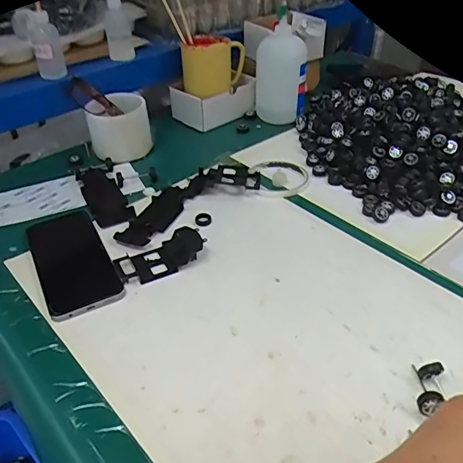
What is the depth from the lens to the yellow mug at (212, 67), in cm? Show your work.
Opposite edges: (181, 62), (244, 62)
Real span parallel to the image plane ≈ 10.4 cm
Span in pixels = 244 − 181 = 63 px
Focal length ≈ 470 px
Depth = focal length × real span / span in pixels = 470 × 10.4 / 63 = 77.6 cm
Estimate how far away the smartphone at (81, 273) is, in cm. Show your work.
Opposite edges: (57, 216), (89, 310)
Real span parallel to the image plane ≈ 10.9 cm
Span in pixels = √((89 − 57)² + (310 − 216)²) = 99 px
Depth = focal length × real span / span in pixels = 470 × 10.9 / 99 = 51.7 cm
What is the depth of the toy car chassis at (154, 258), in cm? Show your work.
Opposite edges: (122, 279), (205, 238)
Real span parallel to the image plane ≈ 10.1 cm
Span in pixels = √((205 − 122)² + (279 − 238)²) = 93 px
Depth = focal length × real span / span in pixels = 470 × 10.1 / 93 = 51.0 cm
